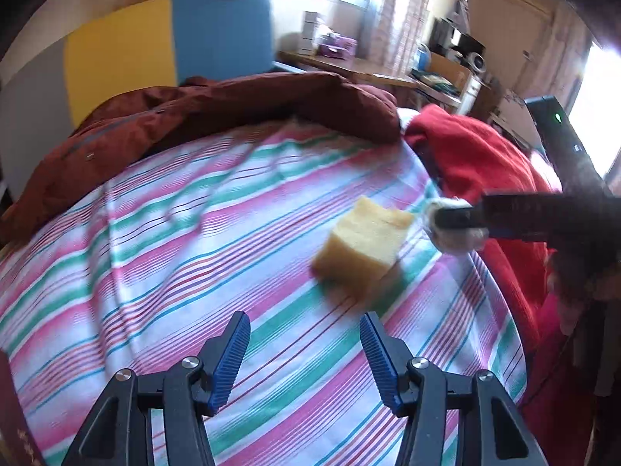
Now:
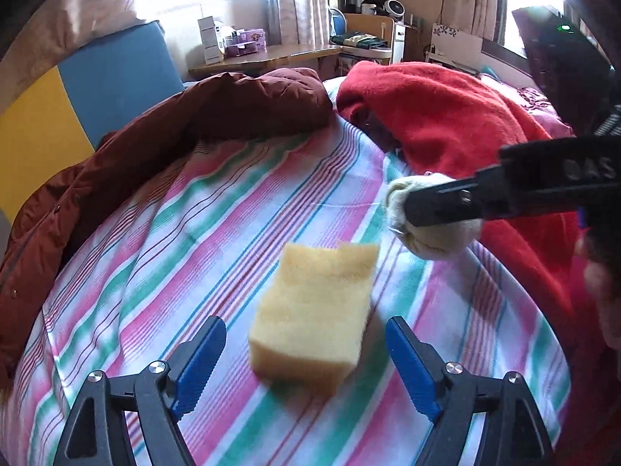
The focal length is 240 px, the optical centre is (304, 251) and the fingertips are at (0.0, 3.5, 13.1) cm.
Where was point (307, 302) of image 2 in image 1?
[368, 228]
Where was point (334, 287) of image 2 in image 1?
[384, 227]
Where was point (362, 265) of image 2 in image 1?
[403, 223]
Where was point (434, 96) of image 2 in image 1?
[478, 150]
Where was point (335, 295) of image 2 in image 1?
[384, 231]
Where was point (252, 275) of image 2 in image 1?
[322, 213]
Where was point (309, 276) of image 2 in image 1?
[372, 216]
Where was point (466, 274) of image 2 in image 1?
[463, 268]
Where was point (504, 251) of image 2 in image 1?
[493, 264]
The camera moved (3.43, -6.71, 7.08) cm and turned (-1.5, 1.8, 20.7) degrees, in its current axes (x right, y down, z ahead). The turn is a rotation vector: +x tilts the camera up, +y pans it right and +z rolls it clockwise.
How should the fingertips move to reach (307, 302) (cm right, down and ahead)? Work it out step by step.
In image 1: (368, 228)
Lens distortion: small
Corrected for the turn = (368, 228) rotated by (1.5, -1.8, -20.7) degrees = (347, 202)
Disparity in y = 202 − 302 = -100 px
Pixels from centre = 202 − 251 = -49 px
Depth = (focal length × move down − pixels from centre × move ahead) ÷ disparity = (240 × (-6.71) − (-49) × 7.08) ÷ (-100) = (-1610.4 − (-346.92)) ÷ (-100) = -1263.48 ÷ (-100) = 12.6 cm
Right of the camera = (x − centre x) × depth ÷ focal length = (307 − 304) × 12.6 ÷ 240 = 0.2 cm
Down from the camera = (y − centre y) × depth ÷ focal length = (302 − 251) × 12.6 ÷ 240 = 2.7 cm
Offset = (right, down, depth) − fingertips = (0.2, 2.7, 12.6) − (0.0, 3.5, 13.1) = (0.2, -0.8, -0.5) cm
Is that point where the fingertips would close? yes
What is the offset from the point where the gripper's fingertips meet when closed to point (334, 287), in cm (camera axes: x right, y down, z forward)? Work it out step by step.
In image 1: (384, 227)
Lens distortion: small
Corrected for the turn = (384, 227) rotated by (1.5, -1.8, -20.7) degrees = (362, 196)
Disparity in y = 196 − 287 = -91 px
Pixels from centre = 196 − 251 = -55 px
Depth = (focal length × move down − pixels from centre × move ahead) ÷ disparity = (240 × (-6.71) − (-55) × 7.08) ÷ (-91) = (-1610.4 − (-389.4)) ÷ (-91) = -1221 ÷ (-91) = 13.4 cm
Right of the camera = (x − centre x) × depth ÷ focal length = (334 − 304) × 13.4 ÷ 240 = 1.7 cm
Down from the camera = (y − centre y) × depth ÷ focal length = (287 − 251) × 13.4 ÷ 240 = 2.0 cm
Offset = (right, down, depth) − fingertips = (1.7, 2.0, 13.4) − (0.0, 3.5, 13.1) = (1.7, -1.5, 0.3) cm
Is that point where the fingertips would close? maybe
